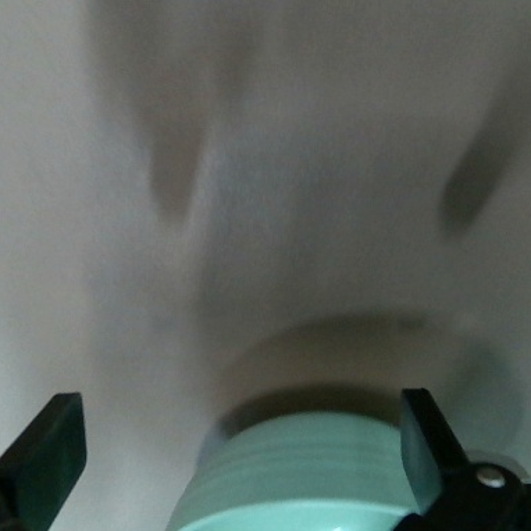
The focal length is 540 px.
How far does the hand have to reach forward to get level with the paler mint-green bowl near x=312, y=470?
1 cm along the approach axis.
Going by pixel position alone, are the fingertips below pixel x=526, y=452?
No.
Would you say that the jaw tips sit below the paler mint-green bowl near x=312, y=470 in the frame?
No.
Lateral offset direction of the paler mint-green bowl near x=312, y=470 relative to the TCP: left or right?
I'm going with right.
